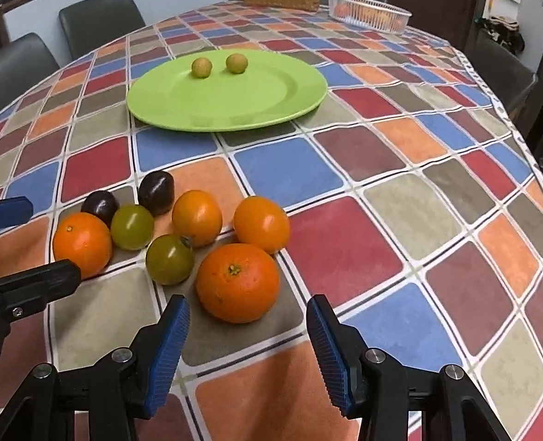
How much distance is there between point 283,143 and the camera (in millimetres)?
243

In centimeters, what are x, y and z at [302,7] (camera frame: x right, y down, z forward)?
(11.9, -70.2, 74.5)

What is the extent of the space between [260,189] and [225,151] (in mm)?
54

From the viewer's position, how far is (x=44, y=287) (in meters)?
0.091

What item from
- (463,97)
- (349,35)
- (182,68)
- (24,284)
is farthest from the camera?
(349,35)

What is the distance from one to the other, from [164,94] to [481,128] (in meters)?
0.431

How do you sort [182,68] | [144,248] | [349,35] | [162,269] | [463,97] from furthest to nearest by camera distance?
1. [349,35]
2. [463,97]
3. [182,68]
4. [144,248]
5. [162,269]

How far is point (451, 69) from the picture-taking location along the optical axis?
49.4cm

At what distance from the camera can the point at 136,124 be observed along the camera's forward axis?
261 mm

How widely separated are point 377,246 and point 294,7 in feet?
3.030

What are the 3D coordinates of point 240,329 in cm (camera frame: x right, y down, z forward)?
(-1.6, 5.7, 14.1)

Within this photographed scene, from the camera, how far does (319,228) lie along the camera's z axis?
0.187m

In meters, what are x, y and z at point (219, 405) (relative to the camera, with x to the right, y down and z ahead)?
(-0.023, 0.090, 0.115)

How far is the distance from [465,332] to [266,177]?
0.181 metres

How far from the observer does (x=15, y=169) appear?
0.716ft

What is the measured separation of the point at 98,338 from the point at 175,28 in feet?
2.293

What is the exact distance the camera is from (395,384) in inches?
2.51

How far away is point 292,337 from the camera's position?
0.461 feet

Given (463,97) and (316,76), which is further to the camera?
(463,97)

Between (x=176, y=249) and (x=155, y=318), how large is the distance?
41mm

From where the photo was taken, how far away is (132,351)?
0.074m

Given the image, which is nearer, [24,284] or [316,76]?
[24,284]

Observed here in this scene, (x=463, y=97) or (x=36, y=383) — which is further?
(x=463, y=97)
